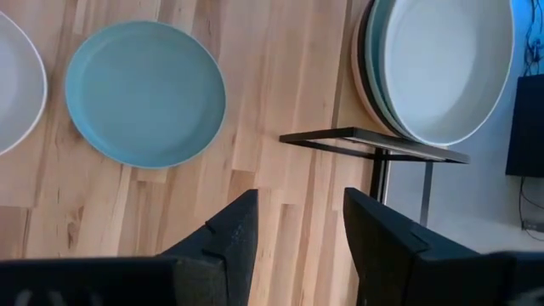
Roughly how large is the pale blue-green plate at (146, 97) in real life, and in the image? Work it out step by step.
Physical span ≈ 18.6 cm
Edge pixels: (145, 21), (145, 167)
Span in the image = 167 - 21 = 146 px
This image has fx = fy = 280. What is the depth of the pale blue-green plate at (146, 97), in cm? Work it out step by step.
Distance = focal length * physical span / span in the image = 280 * 18.6 / 146 = 35.7 cm
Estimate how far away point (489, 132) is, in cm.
209.8
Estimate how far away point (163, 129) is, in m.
0.368
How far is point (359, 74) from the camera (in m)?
0.283
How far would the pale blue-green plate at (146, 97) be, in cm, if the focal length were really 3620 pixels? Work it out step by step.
Distance = focal length * physical span / span in the image = 3620 * 18.6 / 146 = 461.2 cm
